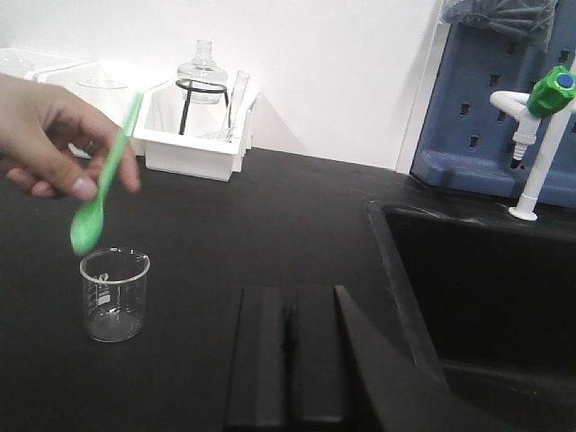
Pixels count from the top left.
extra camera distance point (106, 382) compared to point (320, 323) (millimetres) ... 213
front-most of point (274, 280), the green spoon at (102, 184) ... green spoon at (102, 184)
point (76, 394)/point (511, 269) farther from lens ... point (511, 269)
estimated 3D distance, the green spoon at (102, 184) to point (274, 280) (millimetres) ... 208
